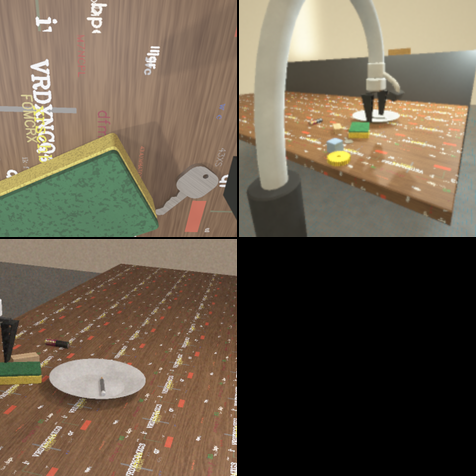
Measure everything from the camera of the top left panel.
- depth from camera for the sponge at [73, 196]
a) 4 centimeters
b) 29 centimeters
c) 7 centimeters
d) 14 centimeters
- d)
- How far off is the key at [190, 186] from whoever took this picture?
a) 26 centimeters
b) 17 centimeters
- b)
- The surface at [77, 43] closer than 8.7 centimeters to the lens?
a) No
b) Yes
- a)
